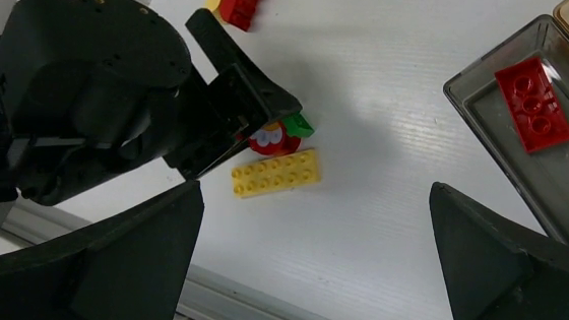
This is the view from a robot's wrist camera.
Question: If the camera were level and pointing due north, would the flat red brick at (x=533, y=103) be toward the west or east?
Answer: East

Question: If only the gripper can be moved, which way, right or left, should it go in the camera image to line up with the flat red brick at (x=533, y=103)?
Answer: Right

